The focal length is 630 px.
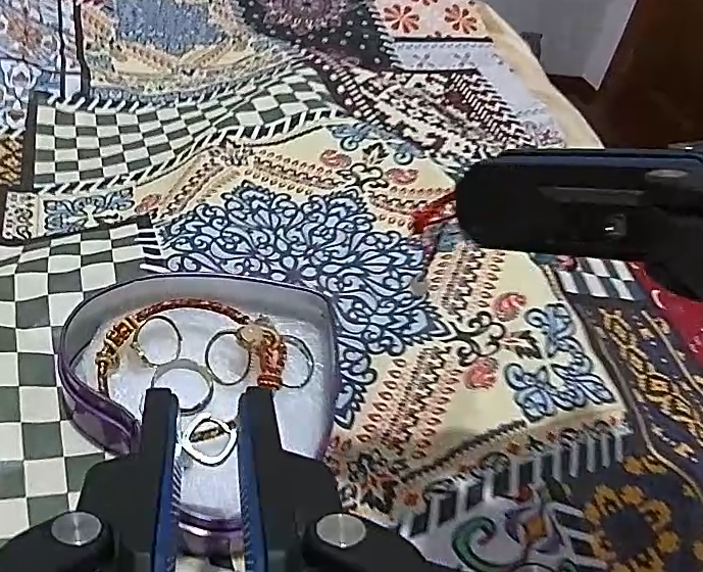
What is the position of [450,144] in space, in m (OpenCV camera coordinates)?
(0.071, -0.096, 0.426)

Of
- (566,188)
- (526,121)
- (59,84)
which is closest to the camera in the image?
(566,188)

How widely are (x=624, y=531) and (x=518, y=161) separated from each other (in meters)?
0.151

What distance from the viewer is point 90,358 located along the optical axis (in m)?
0.200

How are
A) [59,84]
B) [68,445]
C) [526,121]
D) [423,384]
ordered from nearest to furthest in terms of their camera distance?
[68,445] → [423,384] → [59,84] → [526,121]

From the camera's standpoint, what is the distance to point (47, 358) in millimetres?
221

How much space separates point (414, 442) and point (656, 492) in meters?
0.100

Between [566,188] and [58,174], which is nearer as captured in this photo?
[566,188]

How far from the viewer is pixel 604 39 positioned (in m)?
2.055

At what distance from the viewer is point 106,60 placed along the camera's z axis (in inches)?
17.89

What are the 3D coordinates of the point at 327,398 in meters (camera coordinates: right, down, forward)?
(-0.008, 0.038, 0.211)

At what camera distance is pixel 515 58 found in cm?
66.0

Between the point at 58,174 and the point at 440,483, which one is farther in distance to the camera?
the point at 58,174

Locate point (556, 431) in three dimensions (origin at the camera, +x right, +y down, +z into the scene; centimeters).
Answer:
(7.7, 5.3, 22.0)

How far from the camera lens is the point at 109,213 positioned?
0.308m

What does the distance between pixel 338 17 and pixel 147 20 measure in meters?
0.202

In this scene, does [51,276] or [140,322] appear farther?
[51,276]

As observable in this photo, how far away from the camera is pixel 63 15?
0.456 m

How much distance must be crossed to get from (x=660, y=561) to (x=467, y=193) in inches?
6.20

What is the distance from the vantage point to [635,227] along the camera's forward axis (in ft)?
0.339

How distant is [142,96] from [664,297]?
38.5 cm

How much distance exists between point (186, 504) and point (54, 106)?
322mm

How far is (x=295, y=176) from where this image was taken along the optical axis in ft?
1.107
